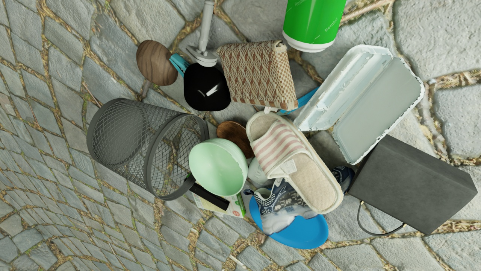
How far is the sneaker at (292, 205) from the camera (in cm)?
79.6
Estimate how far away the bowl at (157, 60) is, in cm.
82.6
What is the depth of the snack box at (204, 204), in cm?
103.1
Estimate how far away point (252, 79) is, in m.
0.64
